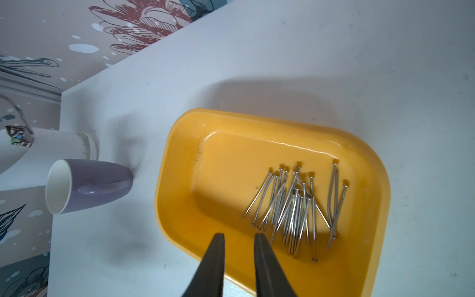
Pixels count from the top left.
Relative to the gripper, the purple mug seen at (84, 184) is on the left.
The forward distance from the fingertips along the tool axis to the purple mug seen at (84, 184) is 5.5 in.
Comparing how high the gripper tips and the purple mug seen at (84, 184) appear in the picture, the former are lower.
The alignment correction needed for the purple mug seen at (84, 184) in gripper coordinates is 9.3 in to the left and 2.9 in down.
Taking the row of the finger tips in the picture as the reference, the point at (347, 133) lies above it.
